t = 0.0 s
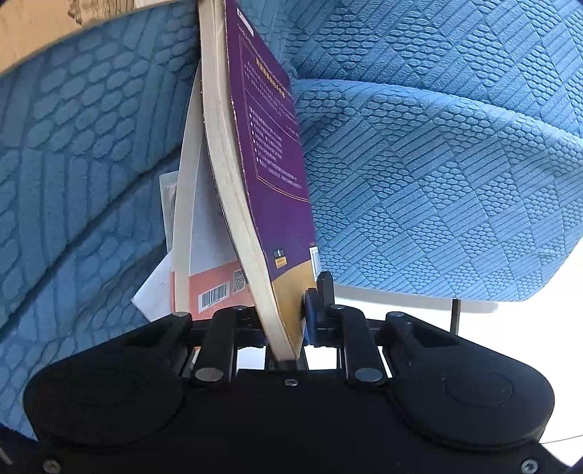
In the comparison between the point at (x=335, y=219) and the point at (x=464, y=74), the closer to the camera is the point at (x=464, y=74).
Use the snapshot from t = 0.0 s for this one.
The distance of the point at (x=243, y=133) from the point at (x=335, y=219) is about 298 millimeters.
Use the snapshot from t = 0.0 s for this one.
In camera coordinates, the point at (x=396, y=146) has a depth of 302 millimeters.
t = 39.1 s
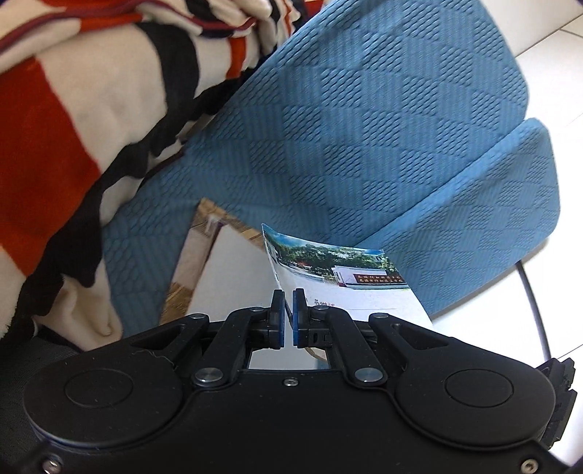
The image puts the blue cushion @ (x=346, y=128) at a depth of 407 millimeters.
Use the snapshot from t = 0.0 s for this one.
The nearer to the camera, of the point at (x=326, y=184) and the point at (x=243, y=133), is the point at (x=243, y=133).
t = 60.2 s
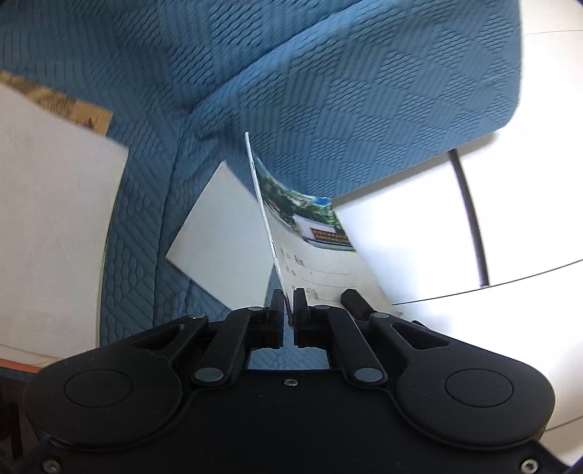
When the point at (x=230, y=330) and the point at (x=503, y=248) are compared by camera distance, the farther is the point at (x=503, y=248).
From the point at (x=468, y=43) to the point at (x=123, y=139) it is 471 millimeters.
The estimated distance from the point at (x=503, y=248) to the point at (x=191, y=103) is 646 millimeters.
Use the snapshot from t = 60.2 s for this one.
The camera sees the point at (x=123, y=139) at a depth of 261 millimeters.
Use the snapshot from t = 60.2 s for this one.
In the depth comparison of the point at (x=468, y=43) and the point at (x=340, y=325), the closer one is the point at (x=340, y=325).
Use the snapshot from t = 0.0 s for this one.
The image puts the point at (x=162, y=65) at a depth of 113 millimeters.
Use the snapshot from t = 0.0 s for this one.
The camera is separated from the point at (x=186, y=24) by 115 millimeters.
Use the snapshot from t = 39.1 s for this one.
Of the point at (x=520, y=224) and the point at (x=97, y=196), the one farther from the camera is the point at (x=520, y=224).
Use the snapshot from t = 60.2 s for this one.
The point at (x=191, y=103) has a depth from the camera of 342 millimeters.
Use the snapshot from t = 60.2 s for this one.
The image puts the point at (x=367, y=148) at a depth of 469 millimeters.
